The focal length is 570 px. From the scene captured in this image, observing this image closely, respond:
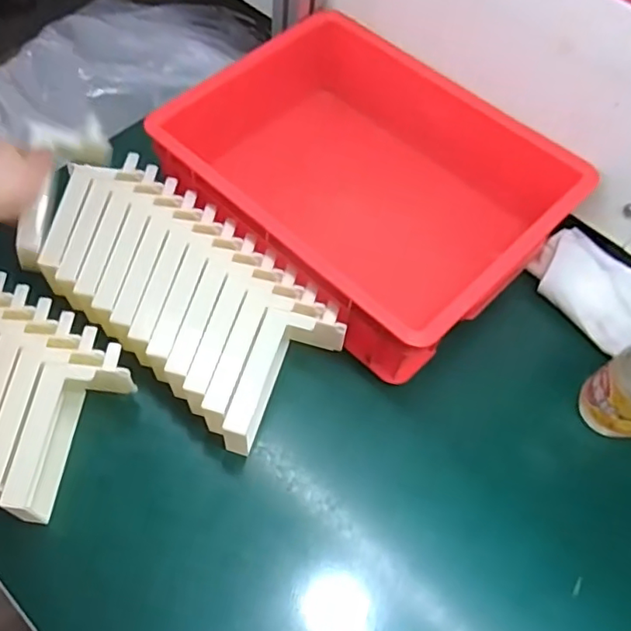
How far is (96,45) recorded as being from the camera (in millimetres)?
958

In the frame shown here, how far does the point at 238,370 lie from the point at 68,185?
256mm

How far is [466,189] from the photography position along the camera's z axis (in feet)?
2.033

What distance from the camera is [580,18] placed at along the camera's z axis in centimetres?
52.1

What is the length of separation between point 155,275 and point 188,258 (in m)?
0.033

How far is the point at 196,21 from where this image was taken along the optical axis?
0.979 metres

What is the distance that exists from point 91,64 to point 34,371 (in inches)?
27.34

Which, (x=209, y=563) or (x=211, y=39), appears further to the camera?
(x=211, y=39)

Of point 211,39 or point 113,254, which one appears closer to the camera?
point 113,254

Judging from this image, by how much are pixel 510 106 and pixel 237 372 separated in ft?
1.233

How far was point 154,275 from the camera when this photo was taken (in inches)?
19.72

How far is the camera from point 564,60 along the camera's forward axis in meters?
0.548

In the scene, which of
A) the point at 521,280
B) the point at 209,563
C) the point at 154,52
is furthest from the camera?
the point at 154,52

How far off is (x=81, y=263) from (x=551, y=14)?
45.1 cm

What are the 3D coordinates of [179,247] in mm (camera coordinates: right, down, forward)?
(-127, -56, 518)

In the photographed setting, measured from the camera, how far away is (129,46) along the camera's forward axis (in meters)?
0.968

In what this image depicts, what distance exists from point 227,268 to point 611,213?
1.182ft

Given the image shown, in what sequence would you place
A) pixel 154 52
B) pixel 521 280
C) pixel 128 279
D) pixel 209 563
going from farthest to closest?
pixel 154 52, pixel 521 280, pixel 128 279, pixel 209 563

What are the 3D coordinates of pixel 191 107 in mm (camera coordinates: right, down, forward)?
(-127, -196, 579)

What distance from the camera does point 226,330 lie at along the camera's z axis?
0.479 metres

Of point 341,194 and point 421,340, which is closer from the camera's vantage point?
point 421,340

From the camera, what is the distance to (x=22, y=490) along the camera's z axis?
0.394m

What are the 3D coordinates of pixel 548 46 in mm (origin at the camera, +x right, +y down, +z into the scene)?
(194, -223, 552)
